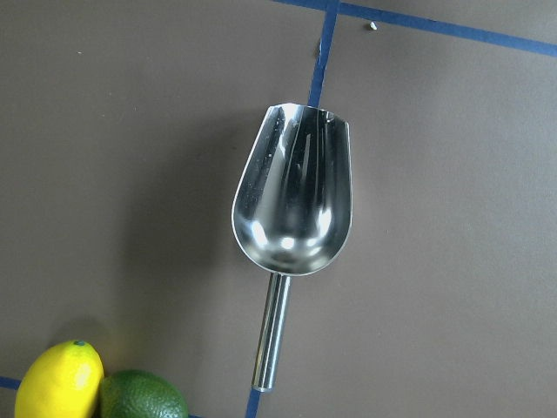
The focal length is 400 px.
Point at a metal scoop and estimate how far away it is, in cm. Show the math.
Pixel: (292, 200)
Opposite edges: (234, 233), (330, 262)
Size in the image = sqrt((330 - 234)^2 + (262 - 233)^2) = 100 px
Actual size: about 8.1 cm
Distance from the camera = focal length * actual size / size in the image = 400 * 8.1 / 100 = 32.4 cm
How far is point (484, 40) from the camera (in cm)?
36.0
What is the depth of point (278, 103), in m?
0.36
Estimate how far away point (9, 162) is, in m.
0.37
